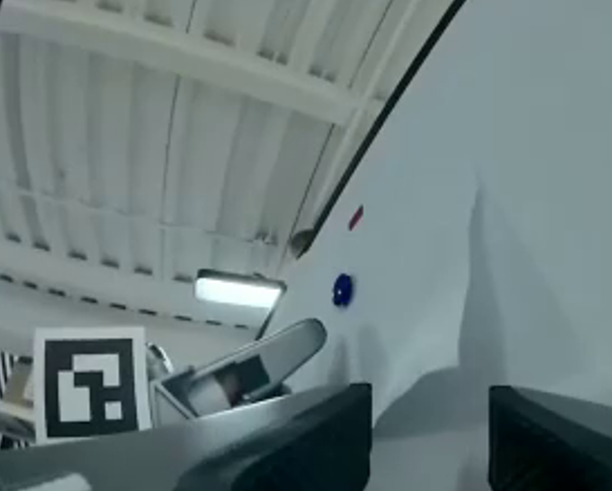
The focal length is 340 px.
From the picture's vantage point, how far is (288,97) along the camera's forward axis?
132.4 cm

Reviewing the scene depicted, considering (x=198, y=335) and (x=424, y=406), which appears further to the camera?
(x=198, y=335)

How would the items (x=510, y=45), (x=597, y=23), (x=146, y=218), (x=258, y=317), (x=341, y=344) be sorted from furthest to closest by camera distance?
1. (x=258, y=317)
2. (x=146, y=218)
3. (x=341, y=344)
4. (x=510, y=45)
5. (x=597, y=23)

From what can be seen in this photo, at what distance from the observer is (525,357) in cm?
11.4

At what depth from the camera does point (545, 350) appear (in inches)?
4.16

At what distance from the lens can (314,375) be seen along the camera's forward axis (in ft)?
1.098

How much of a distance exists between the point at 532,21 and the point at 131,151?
1913 millimetres

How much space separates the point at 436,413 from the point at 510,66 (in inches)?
8.20

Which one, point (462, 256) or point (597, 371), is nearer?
point (597, 371)

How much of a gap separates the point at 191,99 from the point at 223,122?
176 mm

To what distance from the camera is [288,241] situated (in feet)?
7.069

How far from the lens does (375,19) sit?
1232 millimetres

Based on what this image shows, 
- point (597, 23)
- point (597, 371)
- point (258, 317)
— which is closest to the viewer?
point (597, 371)

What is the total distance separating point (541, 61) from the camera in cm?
13.8

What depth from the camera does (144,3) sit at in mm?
1240

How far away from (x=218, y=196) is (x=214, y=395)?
5.908 feet

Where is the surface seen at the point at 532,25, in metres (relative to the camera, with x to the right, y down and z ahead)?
(0.127, -0.136, 0.149)

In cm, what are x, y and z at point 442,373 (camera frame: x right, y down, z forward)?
(6.7, 6.8, 16.0)

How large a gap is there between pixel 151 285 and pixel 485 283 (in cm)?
258.4

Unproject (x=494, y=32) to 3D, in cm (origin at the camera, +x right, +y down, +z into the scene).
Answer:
(12.1, -15.1, 18.4)

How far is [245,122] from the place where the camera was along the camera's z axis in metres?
1.614

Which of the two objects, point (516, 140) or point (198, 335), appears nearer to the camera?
point (516, 140)

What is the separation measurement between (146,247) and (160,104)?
97.5cm
